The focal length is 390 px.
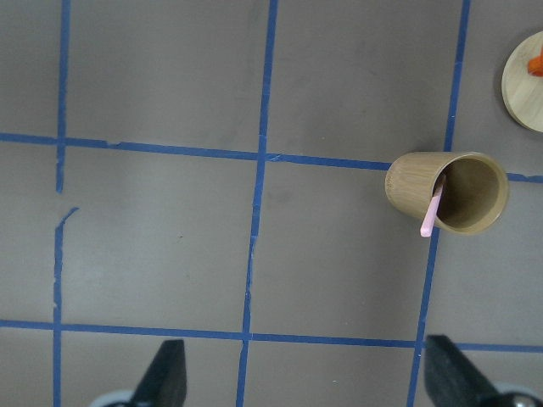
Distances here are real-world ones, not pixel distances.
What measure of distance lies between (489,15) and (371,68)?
16.0 centimetres

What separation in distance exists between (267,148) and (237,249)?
13.5 cm

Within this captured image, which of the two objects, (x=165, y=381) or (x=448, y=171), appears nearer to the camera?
(x=165, y=381)

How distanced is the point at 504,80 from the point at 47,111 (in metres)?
0.560

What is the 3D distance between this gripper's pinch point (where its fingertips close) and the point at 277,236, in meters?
0.347

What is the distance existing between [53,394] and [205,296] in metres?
0.247

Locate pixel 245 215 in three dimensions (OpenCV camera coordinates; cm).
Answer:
(-3.9, 1.9, 50.1)

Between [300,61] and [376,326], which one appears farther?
[376,326]

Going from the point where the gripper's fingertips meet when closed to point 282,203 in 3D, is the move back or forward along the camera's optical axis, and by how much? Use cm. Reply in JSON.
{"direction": "forward", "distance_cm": 34.1}

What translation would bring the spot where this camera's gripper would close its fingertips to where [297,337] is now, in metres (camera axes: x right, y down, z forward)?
(0.017, 0.123, 0.368)

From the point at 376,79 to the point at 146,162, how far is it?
0.302m

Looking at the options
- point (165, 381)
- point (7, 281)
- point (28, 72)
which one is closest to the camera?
point (165, 381)

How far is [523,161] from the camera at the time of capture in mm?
510

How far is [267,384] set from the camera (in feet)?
1.755

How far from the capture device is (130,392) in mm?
526

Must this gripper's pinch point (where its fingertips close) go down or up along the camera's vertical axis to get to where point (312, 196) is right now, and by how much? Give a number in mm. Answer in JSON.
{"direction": "up", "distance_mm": 66}

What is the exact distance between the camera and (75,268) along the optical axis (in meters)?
0.499

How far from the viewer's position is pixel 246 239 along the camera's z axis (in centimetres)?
50.5

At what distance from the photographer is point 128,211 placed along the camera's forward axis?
1.616ft

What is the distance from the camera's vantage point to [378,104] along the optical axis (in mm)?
489

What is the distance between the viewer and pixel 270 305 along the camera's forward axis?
0.519 meters

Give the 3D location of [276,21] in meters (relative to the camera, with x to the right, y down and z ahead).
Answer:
(0.000, -0.215, 0.470)

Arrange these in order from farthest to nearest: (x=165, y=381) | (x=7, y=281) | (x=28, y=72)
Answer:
1. (x=7, y=281)
2. (x=28, y=72)
3. (x=165, y=381)

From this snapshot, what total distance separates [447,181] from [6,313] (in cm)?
58.8

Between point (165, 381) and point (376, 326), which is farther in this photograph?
point (376, 326)

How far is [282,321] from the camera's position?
1.716 ft

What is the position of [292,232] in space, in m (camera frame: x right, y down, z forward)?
(0.020, 0.041, 0.507)
